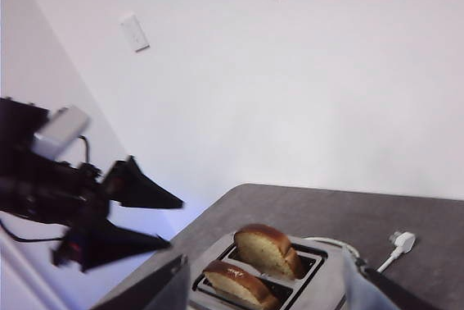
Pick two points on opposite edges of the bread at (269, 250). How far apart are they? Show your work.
Real span ≈ 11.1 cm
Edges: (234, 233), (303, 268)
Span in the image = √((303 - 234)² + (268 - 233)²) = 77 px
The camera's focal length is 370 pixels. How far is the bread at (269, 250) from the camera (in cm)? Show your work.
Depth = focal length × real span / span in the image = 370 × 11.1 / 77 = 53.3 cm
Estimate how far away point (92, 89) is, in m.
1.492
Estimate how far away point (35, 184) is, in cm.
37.2
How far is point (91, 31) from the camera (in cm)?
125.4
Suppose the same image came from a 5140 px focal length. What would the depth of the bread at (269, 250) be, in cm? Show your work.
Depth = focal length × real span / span in the image = 5140 × 11.1 / 77 = 741.0 cm
